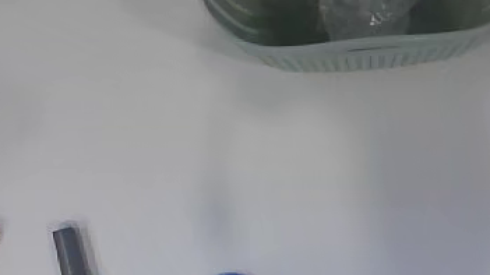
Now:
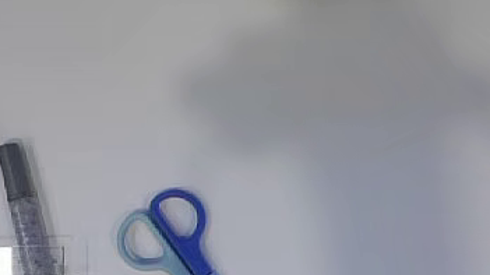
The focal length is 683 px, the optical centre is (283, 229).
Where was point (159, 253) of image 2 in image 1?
out of view
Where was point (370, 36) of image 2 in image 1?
[433, 118]
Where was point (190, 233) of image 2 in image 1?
out of view
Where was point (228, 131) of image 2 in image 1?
[285, 216]
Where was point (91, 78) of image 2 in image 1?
[145, 161]
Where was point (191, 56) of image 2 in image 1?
[247, 138]
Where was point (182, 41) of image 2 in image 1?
[237, 122]
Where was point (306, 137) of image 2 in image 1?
[366, 222]
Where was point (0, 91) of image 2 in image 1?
[54, 173]
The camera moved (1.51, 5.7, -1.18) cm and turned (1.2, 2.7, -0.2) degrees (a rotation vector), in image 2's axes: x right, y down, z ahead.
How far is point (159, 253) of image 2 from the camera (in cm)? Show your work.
In image 1: out of view, so can't triangulate
Depth ≈ 39.4 cm
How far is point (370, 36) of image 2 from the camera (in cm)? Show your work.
In image 1: (433, 118)
Lens distortion: small
Without the rotation = (433, 118) rotated by (-1.2, -2.7, 0.2) degrees = (400, 134)
Parallax in y = 134 - 36 = 98 px
Pixels from centre = 134 - 229 = -95 px
Depth = (focal length × move down - pixels from centre × move ahead) / parallax = (683 × 5.7 - (-95) × (-1.18)) / 98 = (3893.1 - 112.1) / 98 = 3781 / 98 = 38.6 cm
